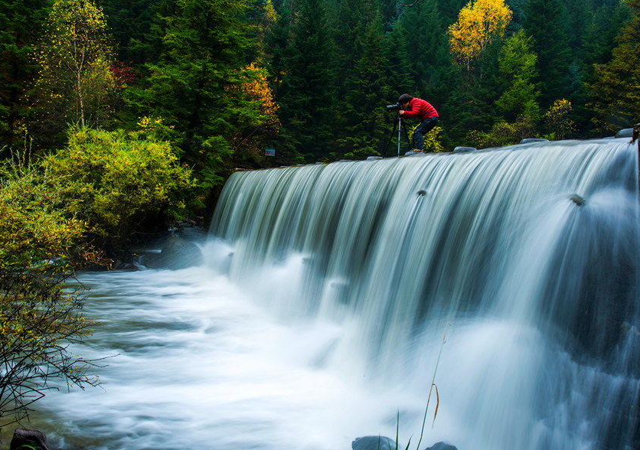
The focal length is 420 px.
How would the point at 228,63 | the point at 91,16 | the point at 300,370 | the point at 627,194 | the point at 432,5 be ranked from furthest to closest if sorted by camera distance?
the point at 432,5 > the point at 91,16 > the point at 228,63 > the point at 300,370 > the point at 627,194

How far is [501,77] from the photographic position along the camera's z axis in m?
37.6

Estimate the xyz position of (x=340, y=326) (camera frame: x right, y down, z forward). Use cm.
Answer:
(35, 173, 723)

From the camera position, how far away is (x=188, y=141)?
16185 millimetres

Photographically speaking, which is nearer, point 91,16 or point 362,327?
point 362,327

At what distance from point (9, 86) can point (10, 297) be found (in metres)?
24.5

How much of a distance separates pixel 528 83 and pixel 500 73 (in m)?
3.07

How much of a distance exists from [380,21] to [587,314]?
42906 millimetres

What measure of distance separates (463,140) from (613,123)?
444 inches

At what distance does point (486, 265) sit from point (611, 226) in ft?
4.94

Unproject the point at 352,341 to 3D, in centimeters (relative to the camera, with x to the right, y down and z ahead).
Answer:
(50, 179, 650)

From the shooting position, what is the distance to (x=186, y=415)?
4837mm

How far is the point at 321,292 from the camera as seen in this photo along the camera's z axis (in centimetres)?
832

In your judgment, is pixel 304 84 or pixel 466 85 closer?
pixel 304 84

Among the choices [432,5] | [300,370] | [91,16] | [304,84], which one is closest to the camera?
[300,370]

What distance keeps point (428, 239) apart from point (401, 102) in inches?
229

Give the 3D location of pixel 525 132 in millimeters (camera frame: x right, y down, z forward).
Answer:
(15871, -7172, 32428)

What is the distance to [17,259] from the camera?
3.44 m

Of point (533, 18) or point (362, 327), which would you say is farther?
point (533, 18)

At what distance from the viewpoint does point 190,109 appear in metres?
16.5

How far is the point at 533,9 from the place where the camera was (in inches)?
1632

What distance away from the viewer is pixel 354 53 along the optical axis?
38.9 metres

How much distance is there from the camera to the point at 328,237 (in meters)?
9.11
